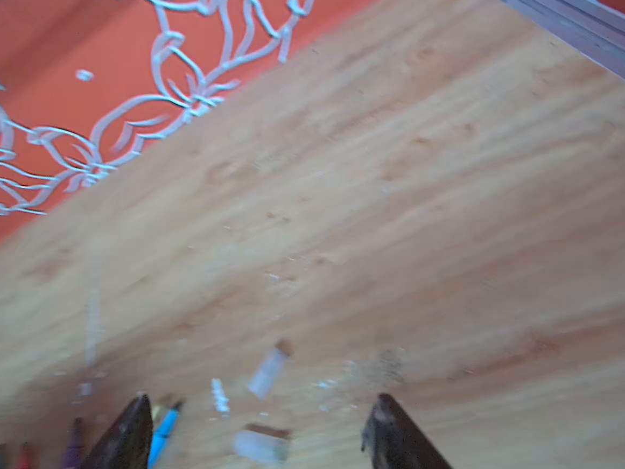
closer one (pixel <52, 123>, pixel <396, 103>): pixel <396, 103>
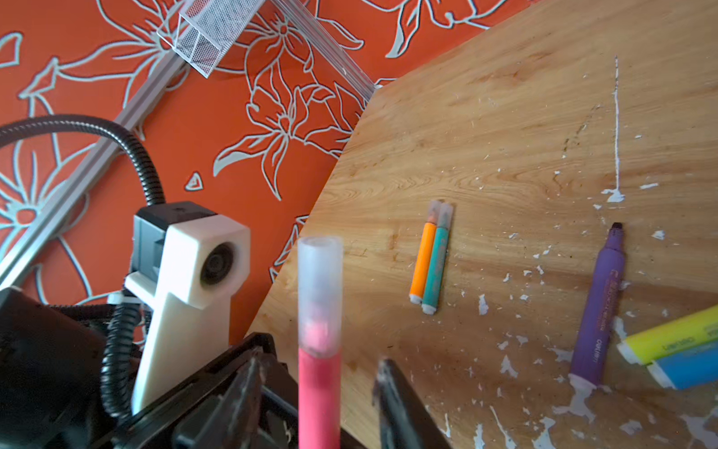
closer one (pixel <320, 352>, pixel <388, 308>): pixel <320, 352>
